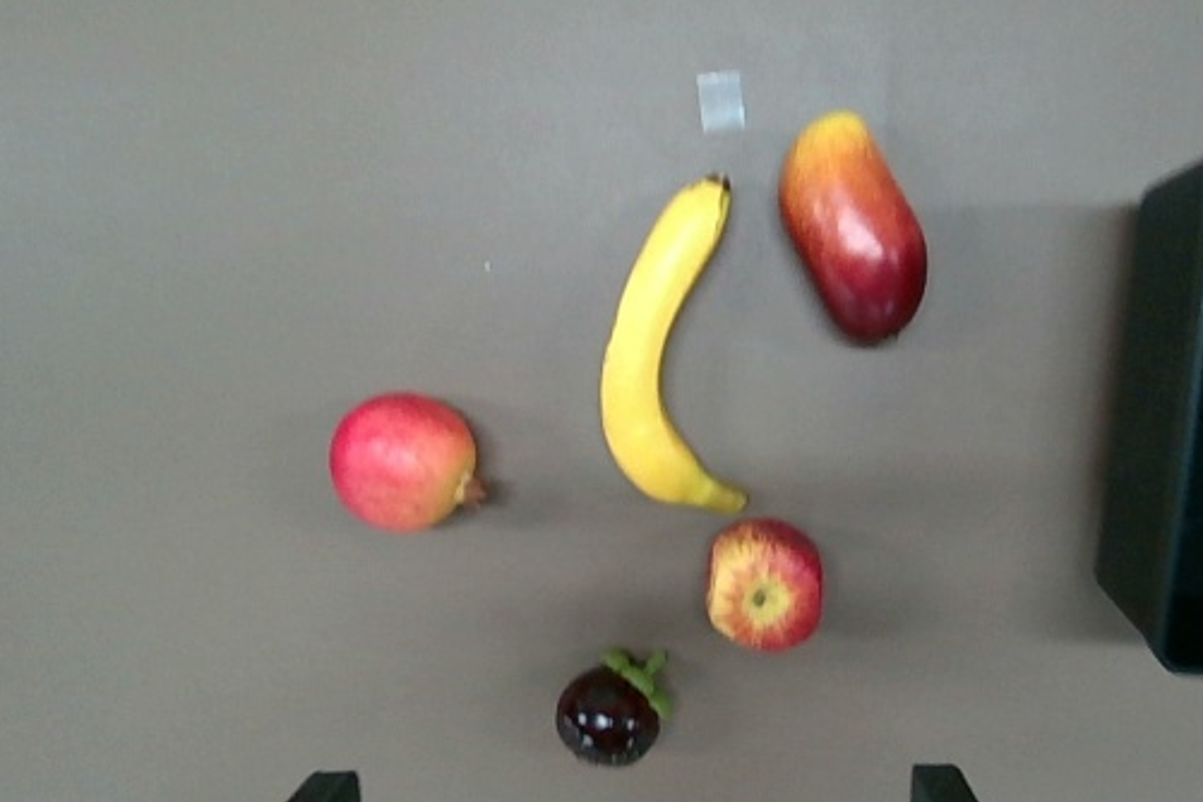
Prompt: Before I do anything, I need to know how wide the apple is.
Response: 0.063 m

